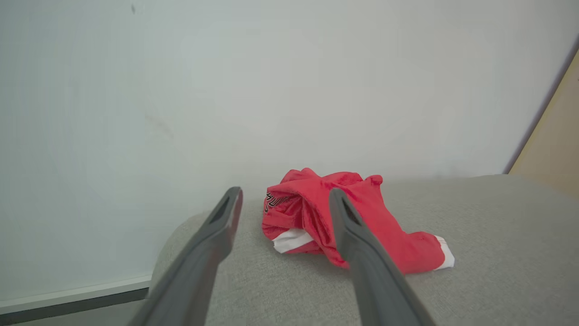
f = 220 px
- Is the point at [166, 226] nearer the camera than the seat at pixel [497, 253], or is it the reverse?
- The seat at pixel [497, 253]
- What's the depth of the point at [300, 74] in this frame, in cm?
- About 41.9 cm
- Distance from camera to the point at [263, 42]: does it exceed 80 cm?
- No
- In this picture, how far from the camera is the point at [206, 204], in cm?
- About 48.3 cm
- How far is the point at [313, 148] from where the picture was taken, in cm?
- About 51.2 cm
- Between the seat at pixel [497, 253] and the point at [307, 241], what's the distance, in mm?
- About 268 mm
